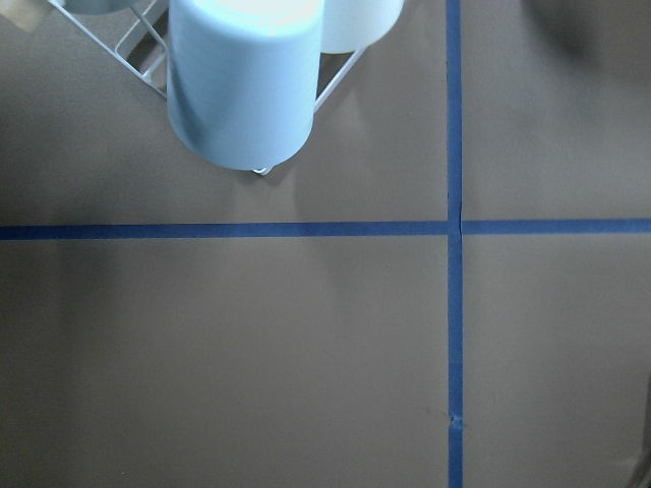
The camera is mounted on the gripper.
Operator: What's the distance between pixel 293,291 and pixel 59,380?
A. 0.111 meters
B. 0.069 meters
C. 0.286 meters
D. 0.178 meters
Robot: D
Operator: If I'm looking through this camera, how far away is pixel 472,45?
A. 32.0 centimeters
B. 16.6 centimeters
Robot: A
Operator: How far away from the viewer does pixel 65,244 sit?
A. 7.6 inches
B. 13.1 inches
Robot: B
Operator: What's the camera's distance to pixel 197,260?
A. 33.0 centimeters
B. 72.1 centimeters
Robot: A
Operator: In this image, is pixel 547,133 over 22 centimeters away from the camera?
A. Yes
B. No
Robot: A
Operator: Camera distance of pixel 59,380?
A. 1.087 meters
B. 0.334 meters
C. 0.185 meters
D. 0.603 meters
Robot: B
